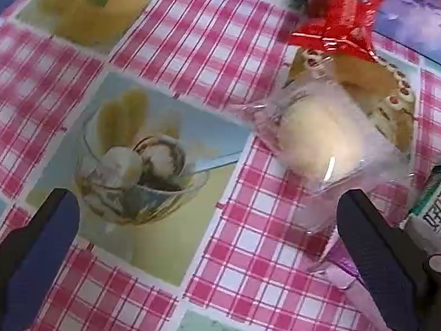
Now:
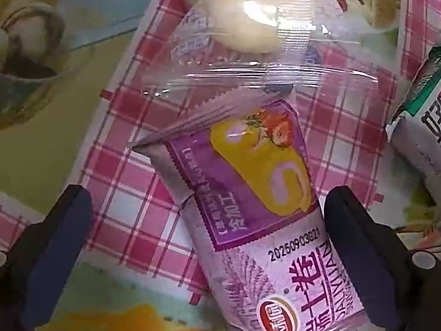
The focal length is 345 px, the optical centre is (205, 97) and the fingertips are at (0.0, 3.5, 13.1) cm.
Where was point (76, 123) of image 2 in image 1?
[198, 223]
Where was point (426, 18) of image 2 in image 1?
[432, 143]
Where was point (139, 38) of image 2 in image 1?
[240, 168]
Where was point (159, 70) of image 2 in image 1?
[255, 190]
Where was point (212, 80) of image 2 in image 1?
[289, 197]
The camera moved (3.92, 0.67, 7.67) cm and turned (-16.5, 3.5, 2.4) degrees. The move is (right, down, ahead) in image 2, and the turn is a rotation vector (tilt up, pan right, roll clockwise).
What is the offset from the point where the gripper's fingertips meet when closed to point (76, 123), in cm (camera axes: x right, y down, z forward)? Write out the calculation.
In image 1: (198, 223)
Lens distortion: small
Corrected for the turn = (198, 223) rotated by (16.5, -3.5, -2.4) degrees = (181, 119)
Parallax in x = 181 - 76 = 105 px
Pixels from centre = 181 - 205 = -24 px
Depth = (focal length × move right - pixels from centre × move ahead) / parallax = (345 × 3.92 - (-24) × 7.67) / 105 = (1352.4 - (-184.08)) / 105 = 1536.48 / 105 = 14.6 cm
Right of the camera ≈ -5.8 cm
Down from the camera ≈ 1.1 cm
From the fingertips = (right, down, depth) - fingertips = (-5.8, 1.1, 14.6) - (0.0, 3.5, 13.1) = (-5.8, -2.4, 1.5) cm
Would the fingertips close on that exact spot? no
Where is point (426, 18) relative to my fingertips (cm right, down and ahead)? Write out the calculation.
In image 1: (432, 143)
Lens distortion: too large to triangulate
Depth by eye ≈ 16.9 cm
Right of the camera ≈ 13.0 cm
Down from the camera ≈ -4.7 cm
From the fingertips = (right, down, depth) - fingertips = (13.0, -4.7, 16.9) - (0.0, 3.5, 13.1) = (13.0, -8.2, 3.8) cm
Would the fingertips close on that exact spot? no
